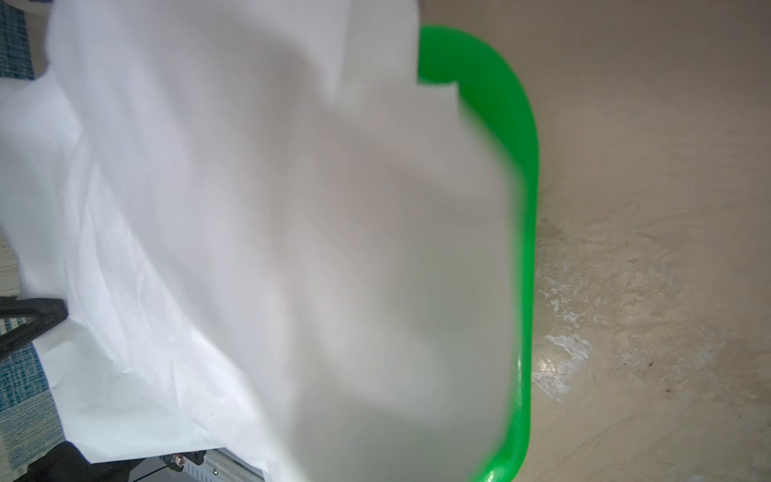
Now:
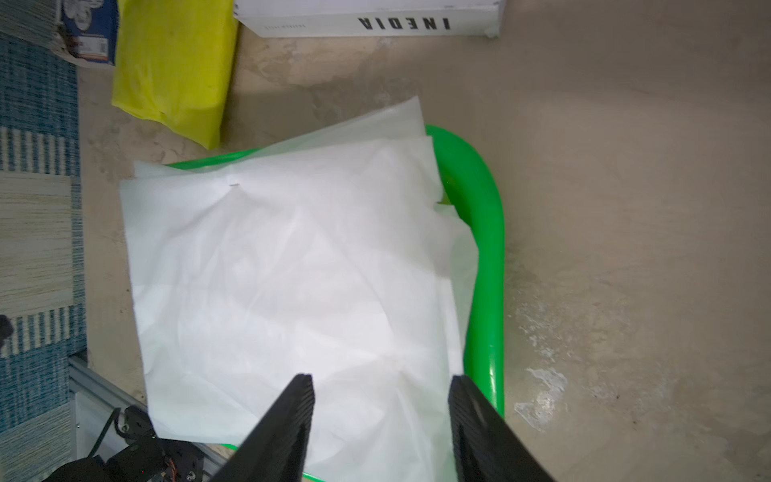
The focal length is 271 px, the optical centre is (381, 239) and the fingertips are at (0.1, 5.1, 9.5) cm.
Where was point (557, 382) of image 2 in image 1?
[581, 350]
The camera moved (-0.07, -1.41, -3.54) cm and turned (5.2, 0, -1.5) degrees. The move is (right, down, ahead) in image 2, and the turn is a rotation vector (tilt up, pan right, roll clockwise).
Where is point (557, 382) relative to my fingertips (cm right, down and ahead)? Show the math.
Same point in image 1: (581, 350)
Lens distortion: small
With the camera's turn undone = (581, 350) rotated by (-5.2, 0, 1.5) degrees = (586, 385)
Disparity in x = 586 - 557 = 29 px
Pixels from centre = 586 - 381 = 205 px
Depth = (focal length · move right - pixels from centre · move ahead) / disparity = (271 · (-0.07) - 205 · (-3.54)) / 29 = (-18.97 - (-725.7)) / 29 = 706.73 / 29 = 24.4 cm
Right of the camera ≈ 16.0 cm
Down from the camera ≈ 12.1 cm
From the fingertips = (right, down, depth) - fingertips = (16.0, 12.1, 24.4) - (0.1, 5.1, 9.5) = (15.9, 7.0, 14.9) cm
Would the fingertips close on that exact spot? no
